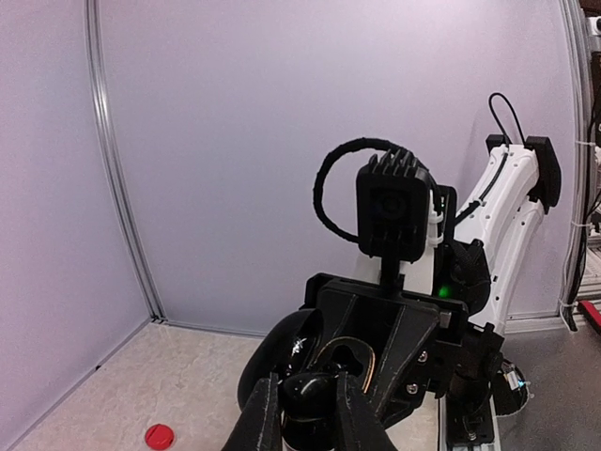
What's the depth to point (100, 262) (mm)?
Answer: 707 mm.
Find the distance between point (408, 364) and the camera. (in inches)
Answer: 5.2 in.
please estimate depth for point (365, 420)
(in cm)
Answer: 6.7 cm.
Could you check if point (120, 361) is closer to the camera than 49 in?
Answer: Yes.
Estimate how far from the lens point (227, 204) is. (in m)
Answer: 0.696 m.
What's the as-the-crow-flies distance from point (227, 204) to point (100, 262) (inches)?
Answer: 14.2 in.
